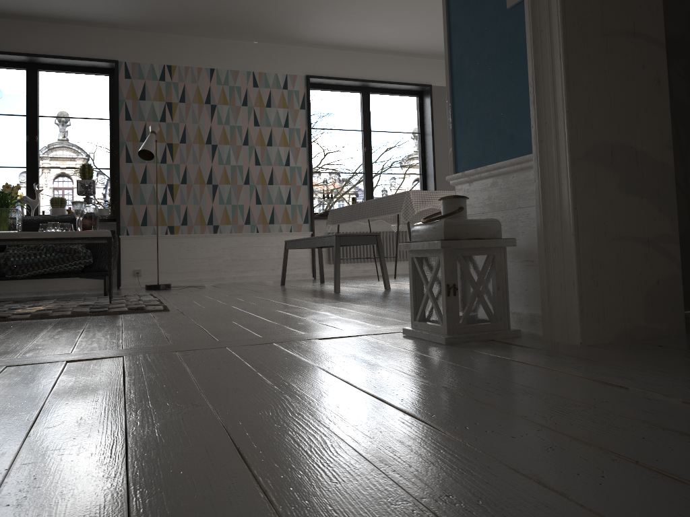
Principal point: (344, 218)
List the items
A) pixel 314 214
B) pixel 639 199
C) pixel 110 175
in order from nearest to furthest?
pixel 639 199, pixel 110 175, pixel 314 214

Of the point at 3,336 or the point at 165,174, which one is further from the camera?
the point at 165,174

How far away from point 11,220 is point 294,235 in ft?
12.6

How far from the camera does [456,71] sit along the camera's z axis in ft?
7.91

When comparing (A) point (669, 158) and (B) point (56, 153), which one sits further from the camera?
(B) point (56, 153)

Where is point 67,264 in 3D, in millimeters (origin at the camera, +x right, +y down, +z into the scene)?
(-2317, 387, 4969)

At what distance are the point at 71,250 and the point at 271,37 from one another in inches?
146

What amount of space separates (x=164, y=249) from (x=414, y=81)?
4.03 metres

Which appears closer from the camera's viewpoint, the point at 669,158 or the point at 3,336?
the point at 669,158

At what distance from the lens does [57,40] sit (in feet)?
22.0

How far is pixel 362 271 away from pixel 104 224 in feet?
10.9

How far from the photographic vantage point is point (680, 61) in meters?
2.58

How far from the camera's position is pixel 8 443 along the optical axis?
975 millimetres

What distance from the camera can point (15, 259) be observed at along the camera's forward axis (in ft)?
15.9

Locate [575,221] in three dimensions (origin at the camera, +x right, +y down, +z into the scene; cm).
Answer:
(68, 1, 177)

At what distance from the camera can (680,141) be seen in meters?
2.55

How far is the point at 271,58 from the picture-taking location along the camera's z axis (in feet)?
24.8

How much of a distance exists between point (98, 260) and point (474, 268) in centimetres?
410

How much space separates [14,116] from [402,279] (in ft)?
113

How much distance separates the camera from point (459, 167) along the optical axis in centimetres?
240

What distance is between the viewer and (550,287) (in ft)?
6.03

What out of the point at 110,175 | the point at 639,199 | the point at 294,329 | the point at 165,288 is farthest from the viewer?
the point at 110,175

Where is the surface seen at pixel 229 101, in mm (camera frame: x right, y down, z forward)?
(-1422, -1426, 7334)
